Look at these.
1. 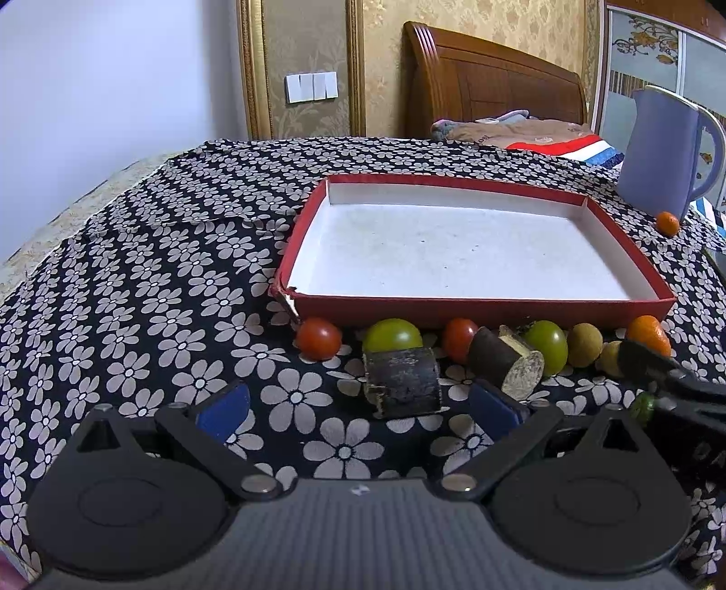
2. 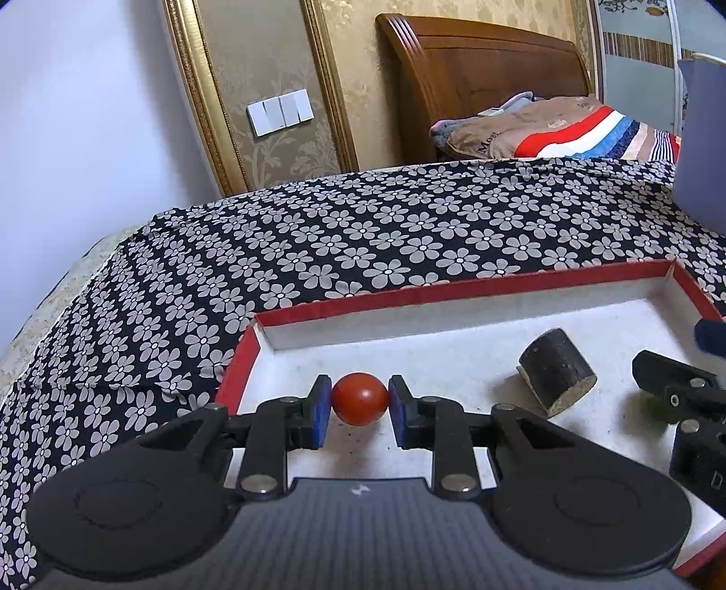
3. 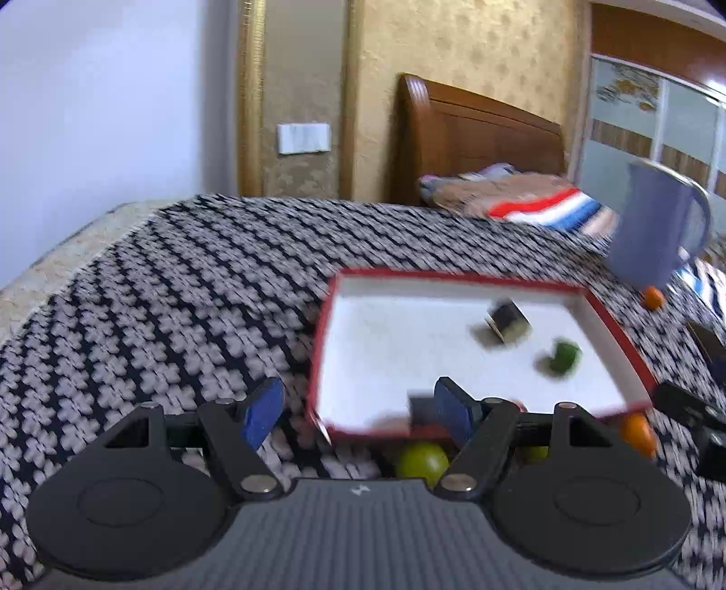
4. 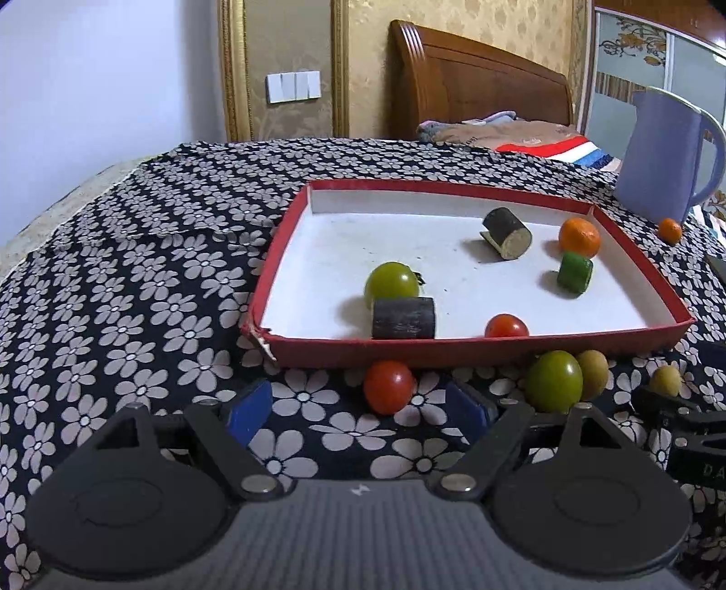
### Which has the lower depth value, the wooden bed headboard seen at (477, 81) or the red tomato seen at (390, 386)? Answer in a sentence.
The red tomato is in front.

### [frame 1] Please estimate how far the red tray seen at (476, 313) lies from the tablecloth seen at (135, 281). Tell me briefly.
Somewhere around 30.1 cm.

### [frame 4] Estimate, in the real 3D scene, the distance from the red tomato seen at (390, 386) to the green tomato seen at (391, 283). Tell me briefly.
Somewhere around 6.5 cm.

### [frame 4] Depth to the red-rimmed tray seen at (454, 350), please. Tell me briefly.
16.6 cm, roughly.

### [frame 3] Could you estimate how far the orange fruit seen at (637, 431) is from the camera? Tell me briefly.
Looks like 19.0 cm.

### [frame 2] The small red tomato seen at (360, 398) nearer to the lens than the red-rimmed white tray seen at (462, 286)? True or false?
true

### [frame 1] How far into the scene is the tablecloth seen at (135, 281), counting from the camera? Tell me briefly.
Depth: 27.7 cm.

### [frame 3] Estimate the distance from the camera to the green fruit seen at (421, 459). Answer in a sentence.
It's roughly 18.8 cm from the lens.

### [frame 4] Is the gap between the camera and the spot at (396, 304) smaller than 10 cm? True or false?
false

